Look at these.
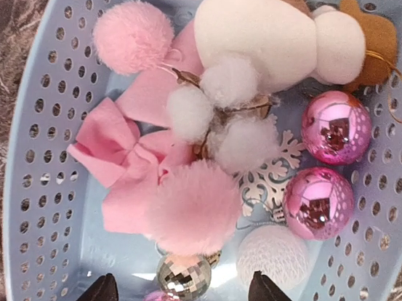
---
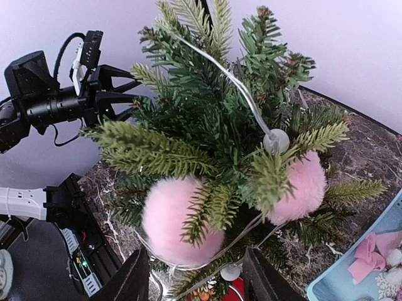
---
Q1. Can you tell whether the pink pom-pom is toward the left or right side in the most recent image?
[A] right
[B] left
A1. A

